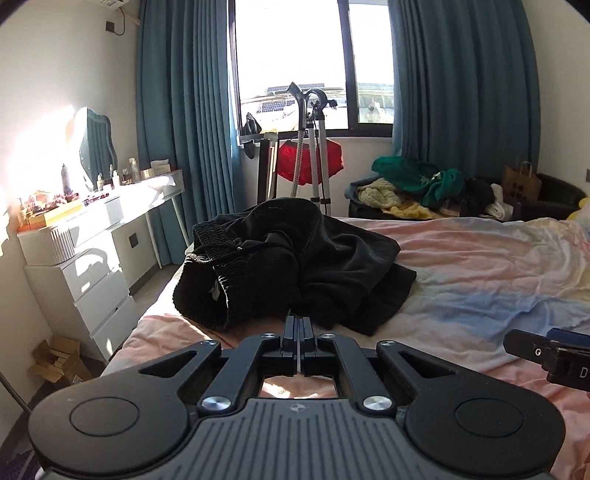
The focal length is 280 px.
For the surface at (467, 268) and the black garment at (295, 270), how much farther from the camera is the first? Use a full sentence.
Along the depth axis, the surface at (467, 268) lies beyond the black garment at (295, 270) by 0.4 ft.
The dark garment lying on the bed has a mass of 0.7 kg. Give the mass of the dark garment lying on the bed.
0.7 kg
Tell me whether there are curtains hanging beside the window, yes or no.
Yes, there are.
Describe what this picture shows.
A black gripper reaches over a bed with a dark garment lying on a pastel cover, in a sunlit bedroom with a white dressing table, blue curtains and a pile of clothes near the window.
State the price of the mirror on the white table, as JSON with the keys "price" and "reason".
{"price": null, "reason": "The photo doesn't show what the mirror cost."}
